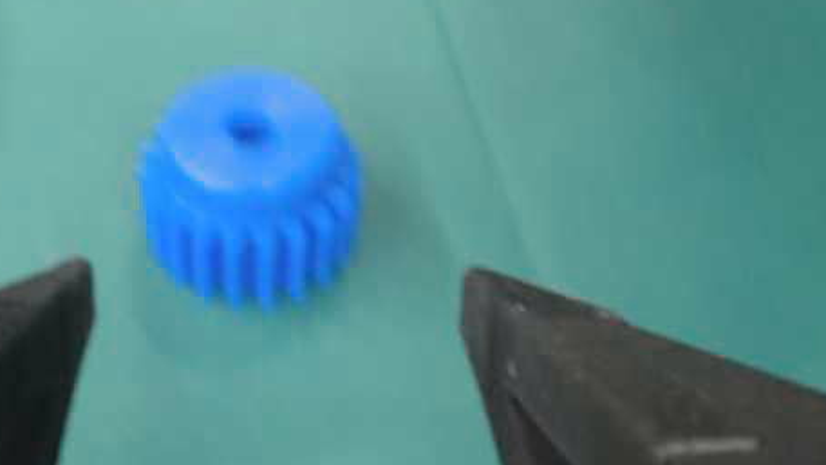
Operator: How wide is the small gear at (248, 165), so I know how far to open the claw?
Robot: Something like 2.5 inches.
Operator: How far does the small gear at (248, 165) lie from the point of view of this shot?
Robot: 12.7 inches.
